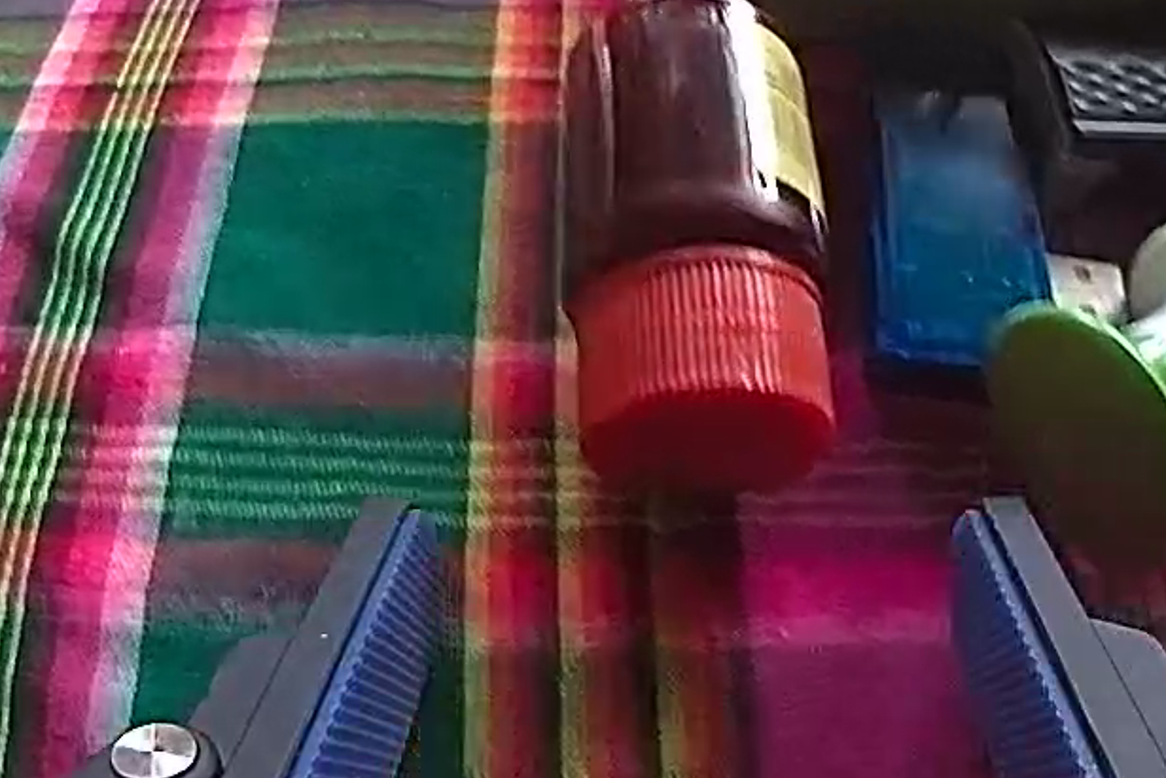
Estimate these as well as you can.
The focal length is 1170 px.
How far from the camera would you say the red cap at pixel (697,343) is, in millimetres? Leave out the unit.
115

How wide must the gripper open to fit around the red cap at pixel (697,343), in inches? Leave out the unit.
1.0

